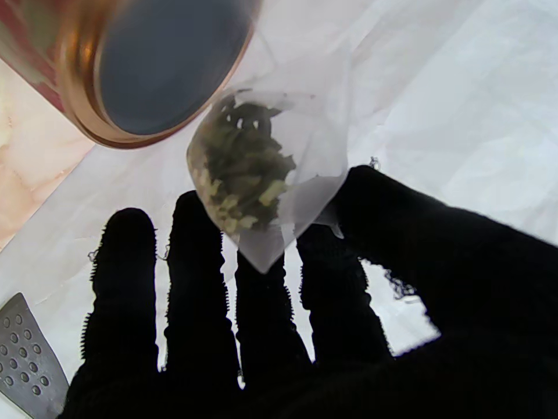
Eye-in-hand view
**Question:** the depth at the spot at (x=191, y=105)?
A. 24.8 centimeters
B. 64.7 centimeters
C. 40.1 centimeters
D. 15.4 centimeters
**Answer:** D

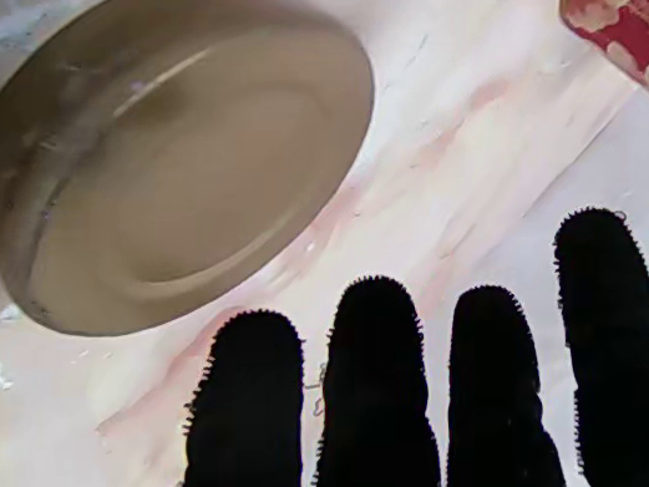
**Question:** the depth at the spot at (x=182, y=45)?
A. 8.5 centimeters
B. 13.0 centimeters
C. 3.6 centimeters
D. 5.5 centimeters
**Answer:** B

